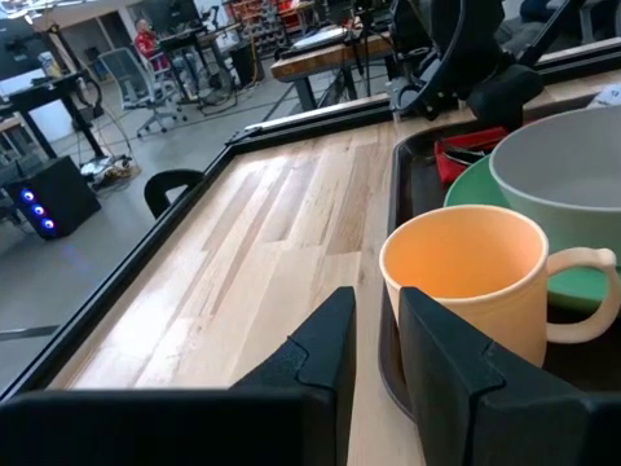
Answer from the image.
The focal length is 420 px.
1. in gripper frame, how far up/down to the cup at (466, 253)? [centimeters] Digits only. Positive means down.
4.0
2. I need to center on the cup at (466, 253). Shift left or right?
right
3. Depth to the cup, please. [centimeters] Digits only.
25.3
